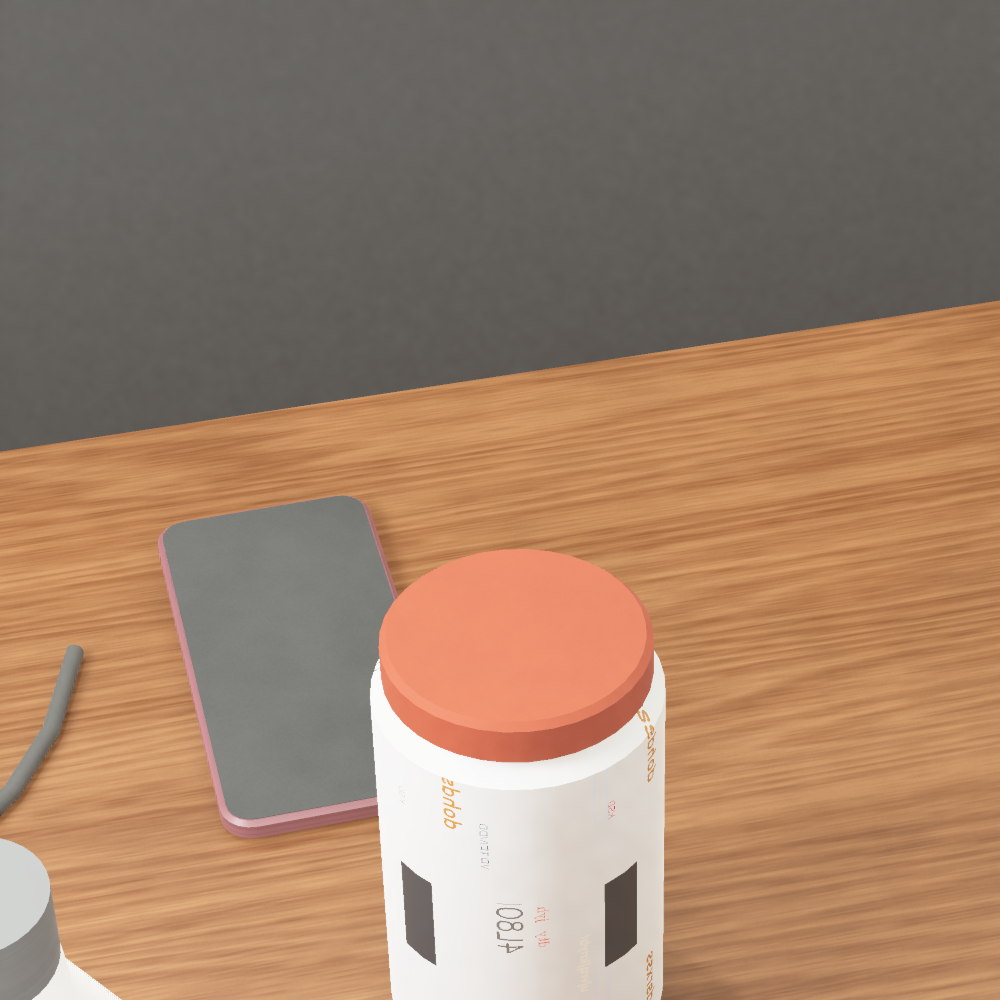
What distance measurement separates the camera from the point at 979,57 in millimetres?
1416

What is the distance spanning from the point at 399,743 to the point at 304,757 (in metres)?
0.17

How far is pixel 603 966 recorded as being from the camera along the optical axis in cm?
87.3

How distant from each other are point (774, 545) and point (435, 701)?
0.30 m

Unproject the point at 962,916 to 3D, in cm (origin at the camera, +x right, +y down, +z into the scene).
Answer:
(14.4, 12.9, 95.1)

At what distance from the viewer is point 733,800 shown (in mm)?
993

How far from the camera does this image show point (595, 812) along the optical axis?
32.79 inches

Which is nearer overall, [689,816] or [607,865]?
[607,865]

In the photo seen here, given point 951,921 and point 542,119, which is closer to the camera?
point 951,921

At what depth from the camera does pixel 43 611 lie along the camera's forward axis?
107.6 centimetres

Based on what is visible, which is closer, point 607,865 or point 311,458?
point 607,865

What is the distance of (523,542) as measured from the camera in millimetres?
1098

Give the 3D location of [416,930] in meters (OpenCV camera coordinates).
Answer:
(-0.024, 0.123, 0.874)

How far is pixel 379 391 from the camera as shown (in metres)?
1.46

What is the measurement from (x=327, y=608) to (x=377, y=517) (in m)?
0.06

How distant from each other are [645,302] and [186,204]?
0.23m

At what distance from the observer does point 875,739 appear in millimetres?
1014
